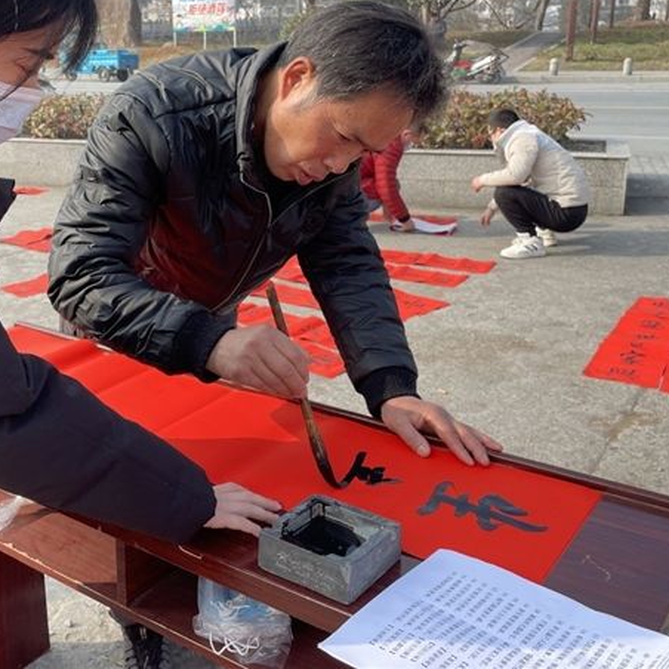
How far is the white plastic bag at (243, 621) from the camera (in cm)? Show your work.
Edges: (196, 598), (292, 639)
Physical size ~ 15.1 cm
Apparent size = sqrt((292 - 196)**2 + (639 - 598)**2) = 104 px
Focal length ~ 860 px
Distance from the camera = focal length * physical size / apparent size = 860 * 15.1 / 104 = 124.9 cm
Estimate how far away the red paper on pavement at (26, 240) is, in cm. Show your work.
Edges: (0, 241), (51, 246)
Physical size ~ 33.4 cm
Apparent size = sqrt((51 - 0)**2 + (246 - 241)**2) = 51 px
Distance from the camera = focal length * physical size / apparent size = 860 * 33.4 / 51 = 563.2 cm
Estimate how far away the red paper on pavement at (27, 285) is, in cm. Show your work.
Edges: (2, 291), (48, 278)
Physical size ~ 25.3 cm
Apparent size = sqrt((48 - 2)**2 + (291 - 278)**2) = 48 px
Distance from the camera = focal length * physical size / apparent size = 860 * 25.3 / 48 = 453.3 cm
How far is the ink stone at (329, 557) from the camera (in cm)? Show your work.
Edges: (272, 524), (386, 573)
Physical size ~ 16.1 cm
Apparent size = sqrt((386 - 272)**2 + (573 - 524)**2) = 124 px
Distance from the camera = focal length * physical size / apparent size = 860 * 16.1 / 124 = 111.7 cm
